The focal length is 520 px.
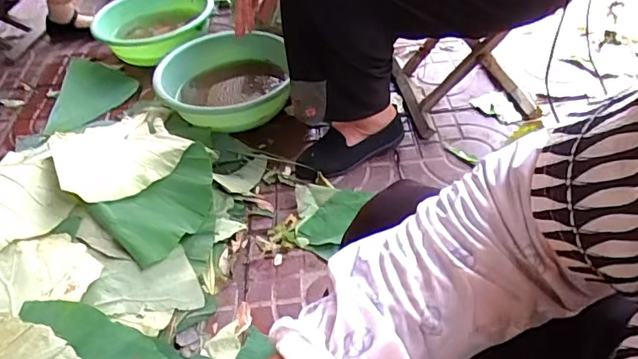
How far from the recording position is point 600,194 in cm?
24.3

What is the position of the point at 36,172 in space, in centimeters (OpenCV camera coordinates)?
(-52.9, -1.4, 96.7)

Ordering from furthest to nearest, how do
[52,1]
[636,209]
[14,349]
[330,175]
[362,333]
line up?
1. [52,1]
2. [330,175]
3. [14,349]
4. [362,333]
5. [636,209]

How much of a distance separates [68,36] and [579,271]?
1.736 metres

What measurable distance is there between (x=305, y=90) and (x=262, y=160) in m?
0.241

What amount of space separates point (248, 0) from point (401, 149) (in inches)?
17.01

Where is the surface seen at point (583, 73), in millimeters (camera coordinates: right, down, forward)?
(599, -239, 1170)

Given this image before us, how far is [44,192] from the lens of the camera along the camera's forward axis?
0.925 m

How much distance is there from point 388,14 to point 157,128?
57.9 centimetres

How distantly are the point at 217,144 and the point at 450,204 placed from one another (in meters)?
0.872

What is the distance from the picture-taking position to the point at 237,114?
111.5 cm

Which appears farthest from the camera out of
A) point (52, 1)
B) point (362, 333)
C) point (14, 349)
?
point (52, 1)

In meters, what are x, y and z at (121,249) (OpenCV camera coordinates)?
(-0.337, 0.120, 0.881)

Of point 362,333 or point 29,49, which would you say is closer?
point 362,333

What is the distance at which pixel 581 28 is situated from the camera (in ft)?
4.148

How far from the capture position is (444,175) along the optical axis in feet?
3.375

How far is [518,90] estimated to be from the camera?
1.142 metres

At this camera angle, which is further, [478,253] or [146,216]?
[146,216]

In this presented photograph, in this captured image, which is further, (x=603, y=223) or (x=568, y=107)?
(x=568, y=107)

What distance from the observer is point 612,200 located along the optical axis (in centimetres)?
23.8

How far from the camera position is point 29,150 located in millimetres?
1175

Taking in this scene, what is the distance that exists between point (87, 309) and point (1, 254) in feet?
0.579

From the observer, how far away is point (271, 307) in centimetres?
85.2
